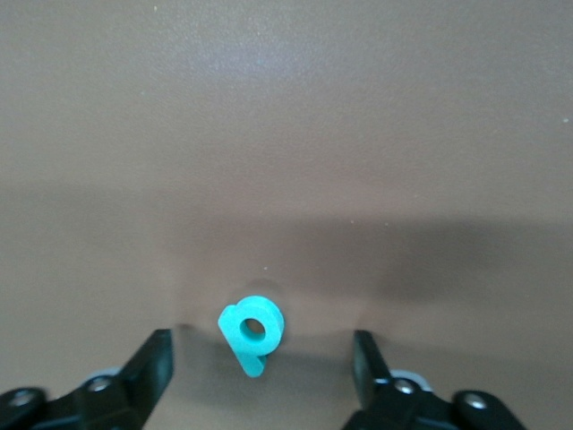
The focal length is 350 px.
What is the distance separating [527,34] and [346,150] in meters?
0.072

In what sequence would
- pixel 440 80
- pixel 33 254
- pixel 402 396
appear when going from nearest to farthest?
1. pixel 402 396
2. pixel 440 80
3. pixel 33 254

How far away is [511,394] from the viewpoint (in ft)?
0.471

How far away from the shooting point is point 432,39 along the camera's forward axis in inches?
4.78

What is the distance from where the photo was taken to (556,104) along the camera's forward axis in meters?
0.120

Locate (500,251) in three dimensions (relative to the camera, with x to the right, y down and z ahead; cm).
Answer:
(8.1, 1.3, 13.2)

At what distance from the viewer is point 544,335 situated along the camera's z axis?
5.38 inches

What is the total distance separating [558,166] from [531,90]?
0.095ft

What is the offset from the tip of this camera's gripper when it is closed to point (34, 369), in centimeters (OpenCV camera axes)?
(-11.7, 1.7, 0.9)

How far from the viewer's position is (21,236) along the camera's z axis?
0.521ft

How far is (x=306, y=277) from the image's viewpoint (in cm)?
14.5

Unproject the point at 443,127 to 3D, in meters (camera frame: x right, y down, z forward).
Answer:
(0.057, -0.033, 0.126)

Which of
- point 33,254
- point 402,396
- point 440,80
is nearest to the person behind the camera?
point 402,396

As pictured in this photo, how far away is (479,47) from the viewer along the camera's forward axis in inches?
4.72

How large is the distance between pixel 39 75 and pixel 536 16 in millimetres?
189

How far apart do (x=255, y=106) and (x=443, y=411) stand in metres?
0.121

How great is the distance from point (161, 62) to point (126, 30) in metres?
0.018

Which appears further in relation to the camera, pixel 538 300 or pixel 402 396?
pixel 538 300

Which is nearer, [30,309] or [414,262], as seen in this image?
[414,262]

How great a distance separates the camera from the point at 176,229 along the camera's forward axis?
0.485ft

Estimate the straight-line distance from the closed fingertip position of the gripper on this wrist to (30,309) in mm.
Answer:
115

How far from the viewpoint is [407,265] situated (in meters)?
0.138

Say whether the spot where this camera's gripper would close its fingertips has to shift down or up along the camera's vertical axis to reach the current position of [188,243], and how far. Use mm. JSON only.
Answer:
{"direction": "up", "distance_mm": 48}

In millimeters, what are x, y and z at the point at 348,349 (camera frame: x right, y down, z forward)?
(26, 57, 149)

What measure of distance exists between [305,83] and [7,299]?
173 mm

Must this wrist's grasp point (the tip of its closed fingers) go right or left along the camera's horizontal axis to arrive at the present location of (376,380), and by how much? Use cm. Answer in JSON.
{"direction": "right", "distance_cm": 4.0}

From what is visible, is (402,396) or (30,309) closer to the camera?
(402,396)
